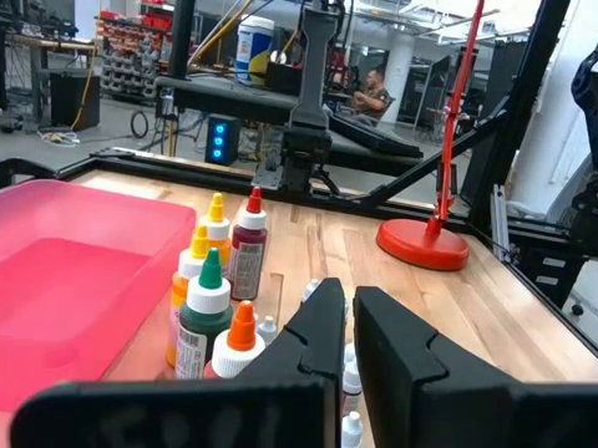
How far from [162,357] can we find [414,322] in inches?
12.15

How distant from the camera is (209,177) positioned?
757 millimetres

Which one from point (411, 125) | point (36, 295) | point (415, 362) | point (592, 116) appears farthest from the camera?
point (411, 125)

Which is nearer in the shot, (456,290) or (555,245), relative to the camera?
(456,290)

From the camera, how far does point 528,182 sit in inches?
142.24

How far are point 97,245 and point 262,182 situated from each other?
34.6 centimetres

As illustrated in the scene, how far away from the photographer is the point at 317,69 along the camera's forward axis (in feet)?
2.216

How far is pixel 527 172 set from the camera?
3594 mm

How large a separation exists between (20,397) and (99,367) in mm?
50

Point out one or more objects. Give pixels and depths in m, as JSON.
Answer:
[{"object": "bottles", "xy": [219, 299], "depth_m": 0.263}]

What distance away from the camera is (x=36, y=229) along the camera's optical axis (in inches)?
19.01

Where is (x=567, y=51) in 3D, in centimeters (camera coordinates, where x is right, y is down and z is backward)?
(220.4, -141.6, -319.5)

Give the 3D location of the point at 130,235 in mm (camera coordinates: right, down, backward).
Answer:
(-201, 14, -490)

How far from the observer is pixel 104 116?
169.08 inches

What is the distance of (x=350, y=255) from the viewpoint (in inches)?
23.07

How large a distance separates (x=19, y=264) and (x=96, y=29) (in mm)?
5154

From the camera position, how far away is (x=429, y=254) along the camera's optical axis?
58.6 cm

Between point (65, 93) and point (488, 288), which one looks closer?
point (488, 288)
